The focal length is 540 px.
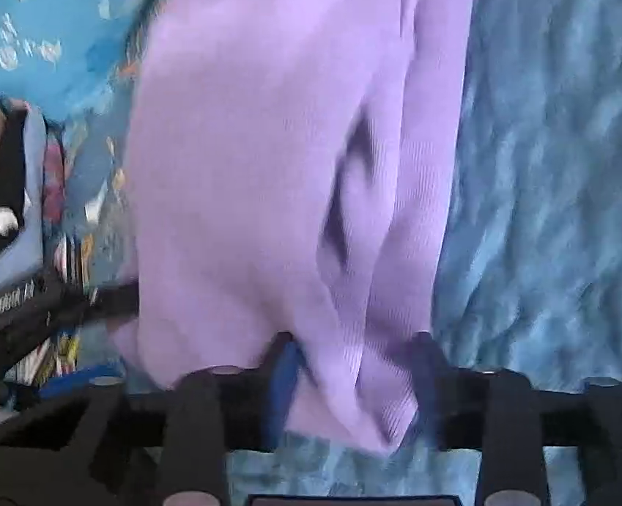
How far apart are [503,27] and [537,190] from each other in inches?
2.93

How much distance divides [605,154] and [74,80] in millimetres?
755

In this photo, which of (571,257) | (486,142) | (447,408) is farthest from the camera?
(486,142)

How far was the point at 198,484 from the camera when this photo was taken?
2.54 inches

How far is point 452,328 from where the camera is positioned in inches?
6.86

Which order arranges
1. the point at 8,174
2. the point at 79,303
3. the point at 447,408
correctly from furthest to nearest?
the point at 8,174 → the point at 79,303 → the point at 447,408

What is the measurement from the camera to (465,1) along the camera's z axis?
203 mm

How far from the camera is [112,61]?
730 mm

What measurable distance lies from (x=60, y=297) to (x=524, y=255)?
0.21 metres

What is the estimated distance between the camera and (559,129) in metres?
0.16

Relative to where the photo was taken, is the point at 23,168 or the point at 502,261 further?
the point at 23,168

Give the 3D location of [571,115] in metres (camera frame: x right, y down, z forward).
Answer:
(0.084, -0.044, 0.160)

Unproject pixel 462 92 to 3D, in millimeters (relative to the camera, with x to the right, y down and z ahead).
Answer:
(58, -62, 199)

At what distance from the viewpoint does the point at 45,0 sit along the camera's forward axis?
26.07 inches

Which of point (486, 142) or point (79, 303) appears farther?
point (79, 303)

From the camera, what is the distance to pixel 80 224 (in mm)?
631

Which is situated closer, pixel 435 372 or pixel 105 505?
pixel 105 505

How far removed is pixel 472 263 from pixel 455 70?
78 mm

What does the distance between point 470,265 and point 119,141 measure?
535 millimetres

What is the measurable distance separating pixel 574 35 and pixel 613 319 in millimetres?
101

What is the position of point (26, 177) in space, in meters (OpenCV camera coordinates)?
(-0.395, -0.099, 0.680)

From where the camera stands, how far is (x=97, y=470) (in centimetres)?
6.7

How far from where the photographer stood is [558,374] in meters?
0.14
